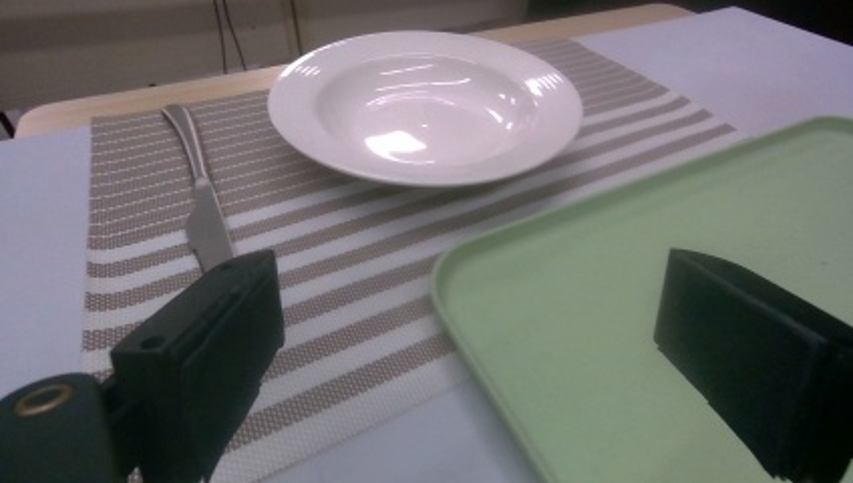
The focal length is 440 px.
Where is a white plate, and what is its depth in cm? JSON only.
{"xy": [413, 107], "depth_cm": 34.0}
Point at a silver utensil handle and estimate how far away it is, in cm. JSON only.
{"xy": [176, 113], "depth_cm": 32.3}
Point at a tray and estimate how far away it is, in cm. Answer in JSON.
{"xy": [546, 286], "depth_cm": 22.3}
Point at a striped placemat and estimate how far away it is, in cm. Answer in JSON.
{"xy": [359, 234], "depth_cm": 24.8}
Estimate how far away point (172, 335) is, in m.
0.061
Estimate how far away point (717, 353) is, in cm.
7.5
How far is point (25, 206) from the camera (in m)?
0.257
